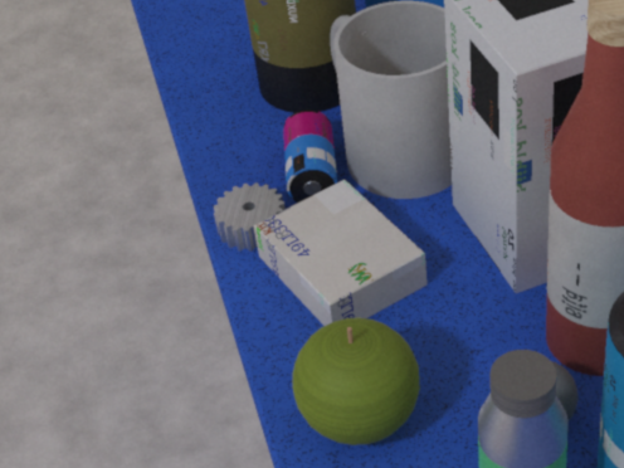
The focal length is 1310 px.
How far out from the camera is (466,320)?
2.529ft

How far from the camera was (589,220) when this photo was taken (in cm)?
65.2

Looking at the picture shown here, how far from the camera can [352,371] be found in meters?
0.673

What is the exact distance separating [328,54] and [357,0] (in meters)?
0.142

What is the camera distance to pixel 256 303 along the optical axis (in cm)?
79.9

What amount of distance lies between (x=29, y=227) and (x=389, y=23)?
153.6 centimetres

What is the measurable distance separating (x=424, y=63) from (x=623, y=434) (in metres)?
0.337

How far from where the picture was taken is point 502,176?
739mm

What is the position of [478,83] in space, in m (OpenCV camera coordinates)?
(0.093, -0.084, 0.728)

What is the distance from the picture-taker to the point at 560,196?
659 millimetres

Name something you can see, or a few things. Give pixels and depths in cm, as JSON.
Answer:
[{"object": "bottle", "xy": [605, 179], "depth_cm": 63.3}, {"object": "battery", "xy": [308, 154], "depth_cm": 84.6}, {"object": "box", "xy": [341, 254], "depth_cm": 78.2}]

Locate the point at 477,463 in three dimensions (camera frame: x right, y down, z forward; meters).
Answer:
(0.088, 0.123, 0.695)

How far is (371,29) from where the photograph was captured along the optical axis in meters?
0.853

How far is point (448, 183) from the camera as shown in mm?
855

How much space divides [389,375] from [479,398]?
77 millimetres
